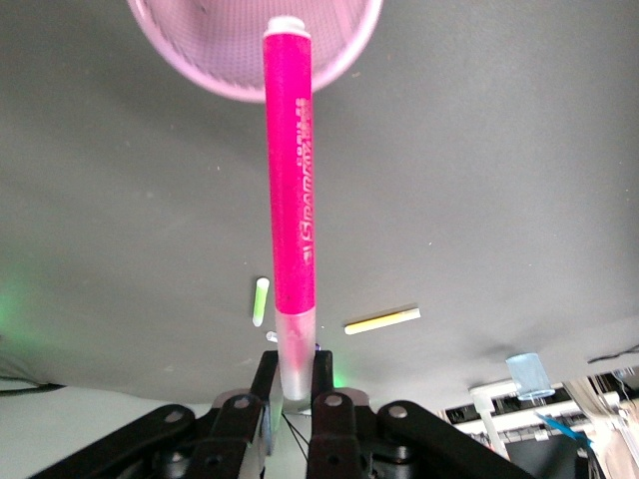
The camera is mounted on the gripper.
Given the spot at pixel (423,320) and the pink cup at (241,70), return the one closer to the camera. pink cup at (241,70)
What depth would a depth sensor at the camera report for the spot at pixel (274,139) in inches? 5
I need to know: is the spot at pixel (121,388) nearer the camera than the spot at pixel (213,298) is? no
Calculate the distance from the pink cup at (241,70) to the spot at pixel (274,139). Give it in inches. 3
Distance, the spot at pixel (102,74) to the spot at pixel (213,298) in inches? 13
What is the depth value of the spot at pixel (322,242) in inches? 17
